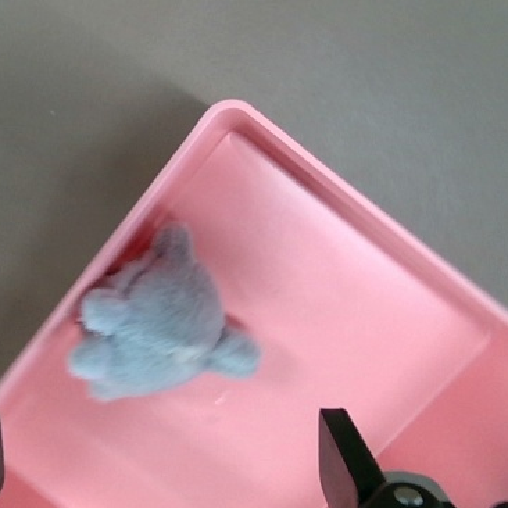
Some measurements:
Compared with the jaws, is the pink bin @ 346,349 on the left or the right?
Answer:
right
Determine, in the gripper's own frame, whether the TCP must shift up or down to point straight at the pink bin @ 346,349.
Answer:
down
